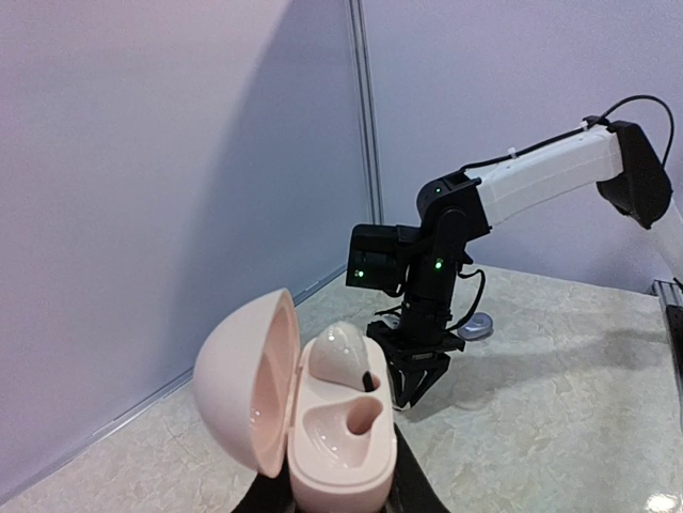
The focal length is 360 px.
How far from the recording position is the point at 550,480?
0.986 feet

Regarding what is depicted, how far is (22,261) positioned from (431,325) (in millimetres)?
513

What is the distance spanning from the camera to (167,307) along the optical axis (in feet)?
1.743

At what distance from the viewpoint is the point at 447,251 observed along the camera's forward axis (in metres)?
0.363

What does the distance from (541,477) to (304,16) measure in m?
0.885

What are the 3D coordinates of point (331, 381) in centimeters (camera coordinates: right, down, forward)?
(-0.2, 2.8, 7.7)

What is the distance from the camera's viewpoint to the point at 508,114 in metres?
0.689

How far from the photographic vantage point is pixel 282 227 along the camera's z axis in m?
0.722

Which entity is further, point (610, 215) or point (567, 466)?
point (610, 215)

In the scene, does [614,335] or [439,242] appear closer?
[439,242]

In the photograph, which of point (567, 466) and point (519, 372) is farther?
point (519, 372)

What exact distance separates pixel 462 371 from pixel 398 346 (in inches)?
6.53

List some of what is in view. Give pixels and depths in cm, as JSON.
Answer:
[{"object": "open pink charging case", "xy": [321, 417], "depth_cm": 7.0}]

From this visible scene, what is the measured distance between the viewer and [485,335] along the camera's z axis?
563 mm

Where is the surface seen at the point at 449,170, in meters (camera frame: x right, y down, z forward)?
(0.265, -0.194, 0.825)

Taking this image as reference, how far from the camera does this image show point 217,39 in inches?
20.37

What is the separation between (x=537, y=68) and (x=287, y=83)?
51.7 cm

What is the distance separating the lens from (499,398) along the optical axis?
0.433m
